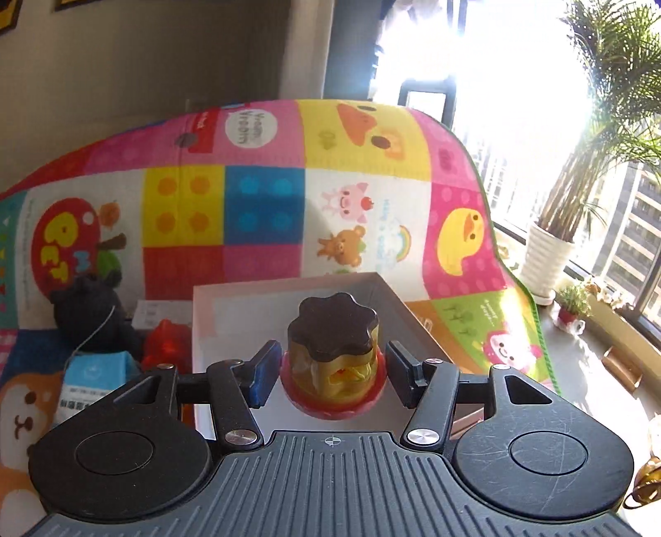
**Question:** How far away from the viewer does the surface at x=488, y=131 sit (inches)?
**Answer:** 80.7in.

**Question:** How far away from the viewer does the surface at x=252, y=129 sit (inches)?
**Answer:** 14.2in.

**Question:** How far away from the viewer does the surface at x=132, y=93 sit (inches)?
**Answer:** 31.2in.

**Question:** How far away from the viewer does the surface at x=210, y=32 sit (inches)?
**Answer:** 31.4in.

